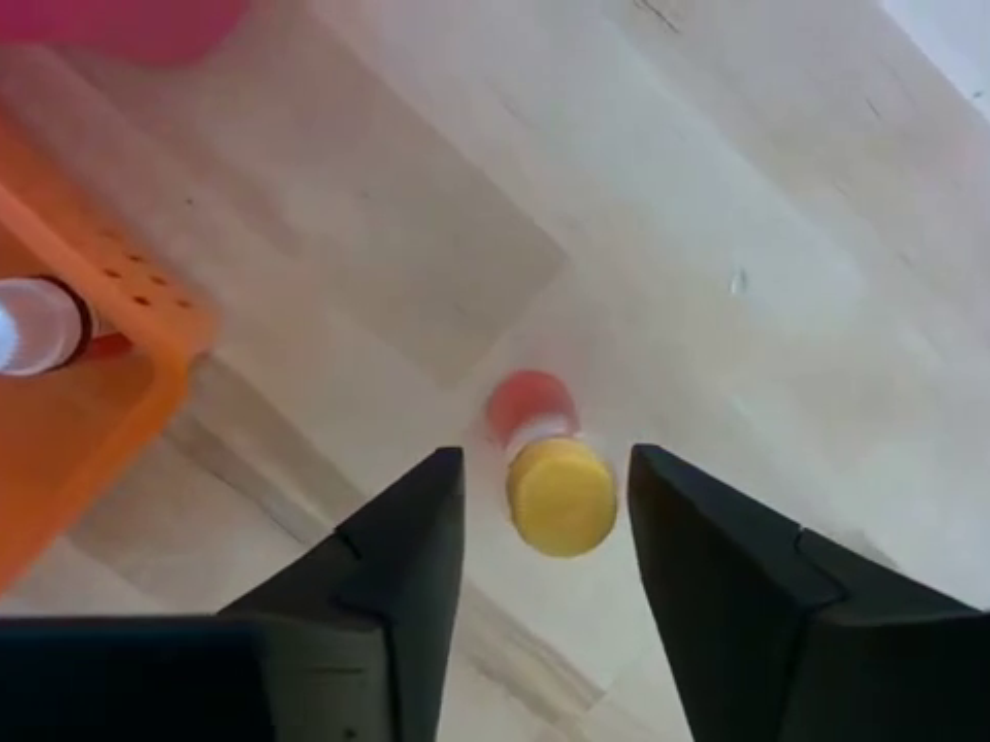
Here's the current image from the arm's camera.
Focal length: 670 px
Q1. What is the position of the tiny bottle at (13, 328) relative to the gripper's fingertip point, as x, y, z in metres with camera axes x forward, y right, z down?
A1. (0.002, -0.092, -0.025)

